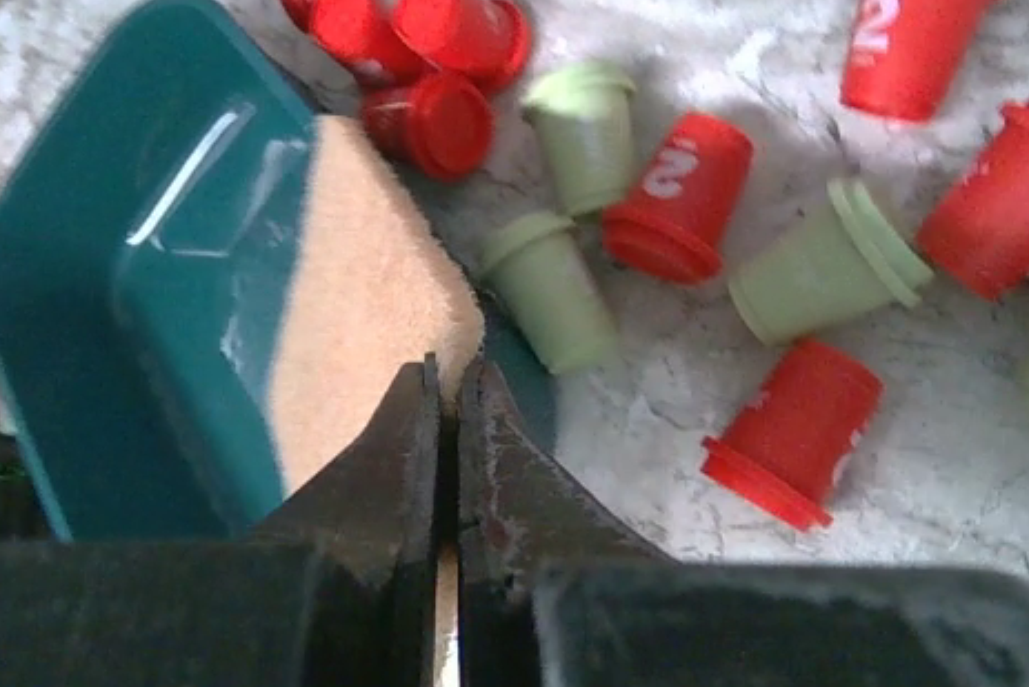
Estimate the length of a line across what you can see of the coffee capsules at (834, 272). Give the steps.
True size ≈ 4.4 cm
Edges: (755, 336), (894, 226)
Apparent size = √((894 - 755)² + (336 - 226)²) = 177 px
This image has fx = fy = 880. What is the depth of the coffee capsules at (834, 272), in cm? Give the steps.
Distance from the camera = focal length · true size / apparent size = 880 · 4.4 / 177 = 21.9 cm
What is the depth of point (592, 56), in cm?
29.4
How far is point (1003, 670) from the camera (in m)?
0.031
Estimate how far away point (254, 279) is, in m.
0.355
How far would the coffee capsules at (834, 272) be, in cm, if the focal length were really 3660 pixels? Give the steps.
Distance from the camera = focal length · true size / apparent size = 3660 · 4.4 / 177 = 91.0 cm
